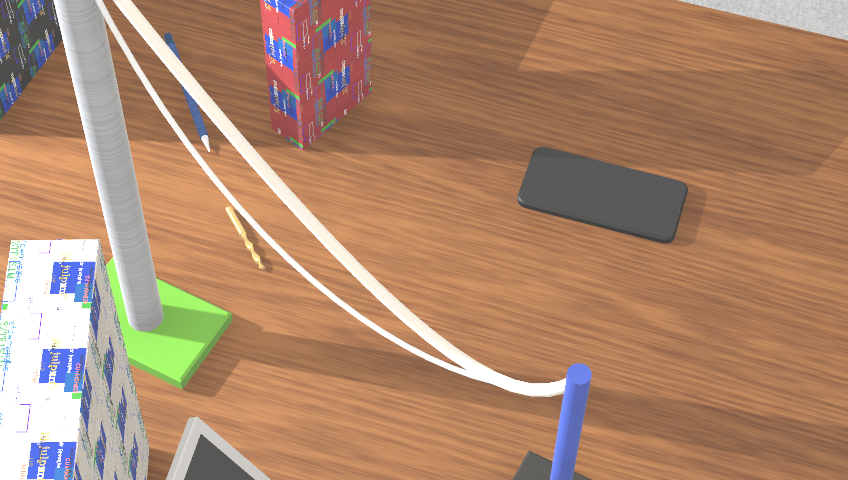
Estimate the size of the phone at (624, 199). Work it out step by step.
Physical size ≈ 14.0 cm
Opposite edges: (525, 174), (680, 214)
Apparent size = sqrt((680 - 525)^2 + (214 - 174)^2) = 160 px
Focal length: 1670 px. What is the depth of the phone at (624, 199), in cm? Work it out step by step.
Depth = focal length * physical size / apparent size = 1670 * 14.0 / 160 = 146.1 cm
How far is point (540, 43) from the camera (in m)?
1.575
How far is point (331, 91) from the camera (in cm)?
147.3
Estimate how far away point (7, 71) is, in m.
1.490
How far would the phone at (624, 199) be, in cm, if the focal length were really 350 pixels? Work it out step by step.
Depth = focal length * physical size / apparent size = 350 * 14.0 / 160 = 30.6 cm
